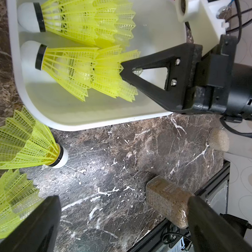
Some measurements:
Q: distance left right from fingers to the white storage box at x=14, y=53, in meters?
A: For the white storage box at x=14, y=53: 0.085 meters to the left.
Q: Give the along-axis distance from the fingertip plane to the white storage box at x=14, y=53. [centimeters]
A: Something like 6.8 centimeters.
